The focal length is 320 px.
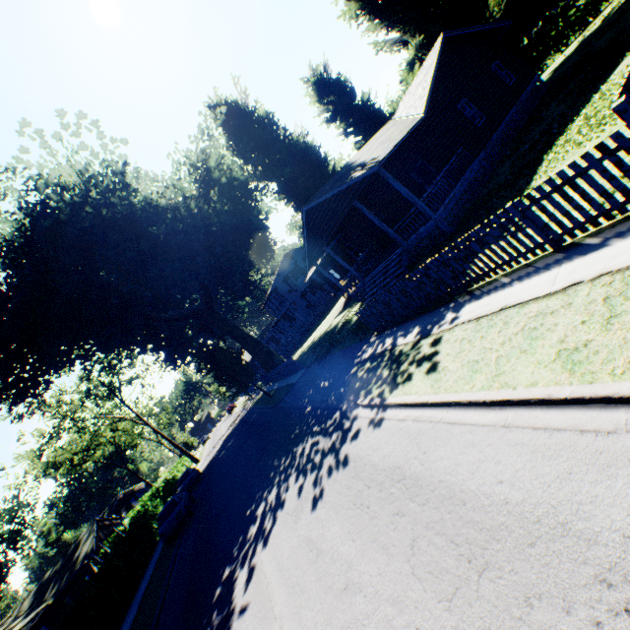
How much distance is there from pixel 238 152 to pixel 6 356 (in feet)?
76.3

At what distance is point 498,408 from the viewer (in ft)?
14.9

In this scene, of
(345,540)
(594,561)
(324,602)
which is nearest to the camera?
(594,561)

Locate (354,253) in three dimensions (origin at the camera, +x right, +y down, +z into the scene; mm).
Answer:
(3623, -5591, 28625)

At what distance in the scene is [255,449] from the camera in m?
17.5

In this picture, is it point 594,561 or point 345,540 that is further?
point 345,540

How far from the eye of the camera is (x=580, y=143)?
28.8ft

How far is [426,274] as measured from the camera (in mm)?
8648

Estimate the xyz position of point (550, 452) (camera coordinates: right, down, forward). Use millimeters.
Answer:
(2574, 1499, 3439)

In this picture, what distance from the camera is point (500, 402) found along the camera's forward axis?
449 centimetres

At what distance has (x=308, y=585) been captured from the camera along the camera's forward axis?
5312 mm

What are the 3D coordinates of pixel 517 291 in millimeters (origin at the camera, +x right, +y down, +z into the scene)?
(3886, -444, 6051)

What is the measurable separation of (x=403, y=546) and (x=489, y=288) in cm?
544

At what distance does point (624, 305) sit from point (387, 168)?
17988mm

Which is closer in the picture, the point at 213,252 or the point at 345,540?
the point at 345,540

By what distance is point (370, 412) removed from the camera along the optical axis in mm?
8117

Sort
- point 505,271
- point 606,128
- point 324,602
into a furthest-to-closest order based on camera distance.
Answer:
point 606,128
point 505,271
point 324,602

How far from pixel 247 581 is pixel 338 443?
144 inches

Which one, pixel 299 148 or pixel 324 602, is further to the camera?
pixel 299 148

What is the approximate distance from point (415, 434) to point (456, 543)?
7.31ft

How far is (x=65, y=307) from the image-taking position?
25.6 metres

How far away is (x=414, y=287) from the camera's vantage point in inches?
369

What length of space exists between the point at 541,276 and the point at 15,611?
53.5 meters
